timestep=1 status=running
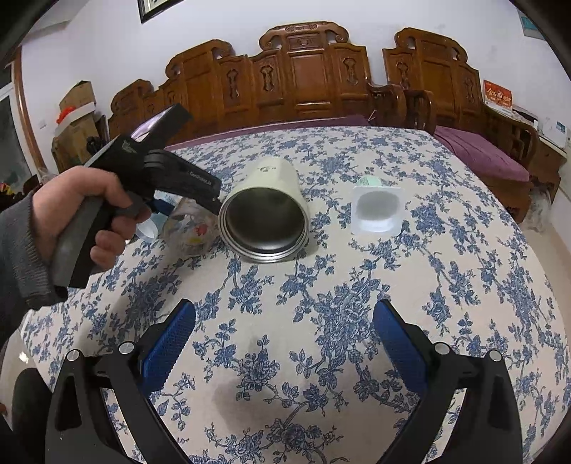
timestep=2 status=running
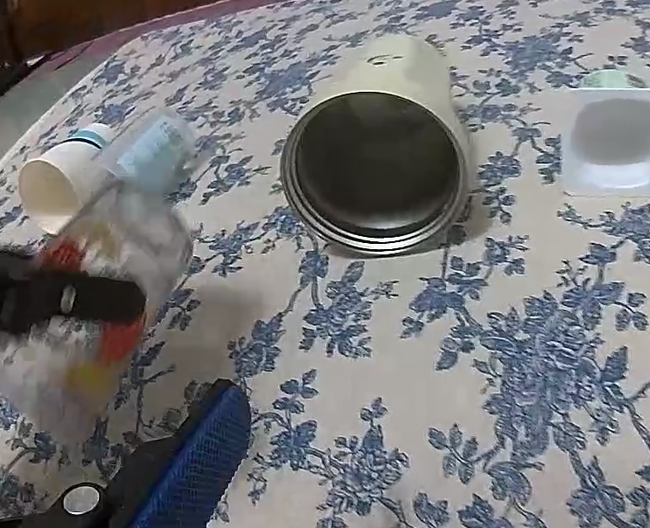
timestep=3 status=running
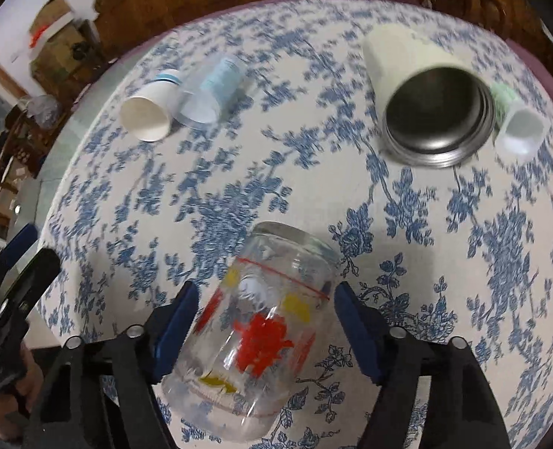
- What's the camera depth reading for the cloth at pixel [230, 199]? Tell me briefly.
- About 182 mm.
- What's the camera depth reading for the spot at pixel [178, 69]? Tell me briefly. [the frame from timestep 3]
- The camera is 319 mm from the spot at pixel [178, 69].
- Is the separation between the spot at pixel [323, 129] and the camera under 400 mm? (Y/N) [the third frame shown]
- Y.
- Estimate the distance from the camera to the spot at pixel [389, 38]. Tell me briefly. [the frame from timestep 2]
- Somewhere near 320 mm.
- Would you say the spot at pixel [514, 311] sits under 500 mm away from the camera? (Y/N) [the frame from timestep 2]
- Y.
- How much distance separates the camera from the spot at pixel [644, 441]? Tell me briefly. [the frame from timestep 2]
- The spot at pixel [644, 441] sits about 167 mm away.
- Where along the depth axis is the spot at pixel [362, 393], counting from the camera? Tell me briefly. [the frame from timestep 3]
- The depth is 110 mm.
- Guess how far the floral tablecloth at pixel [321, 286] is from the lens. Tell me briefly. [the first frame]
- Close to 210 mm.
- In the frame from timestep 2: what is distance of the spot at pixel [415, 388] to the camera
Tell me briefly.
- Maybe 220 mm.
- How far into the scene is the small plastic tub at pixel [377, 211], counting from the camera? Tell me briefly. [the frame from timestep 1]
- It's about 235 mm away.
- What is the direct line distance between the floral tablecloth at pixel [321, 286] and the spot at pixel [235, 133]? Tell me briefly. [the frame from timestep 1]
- Around 1188 mm.
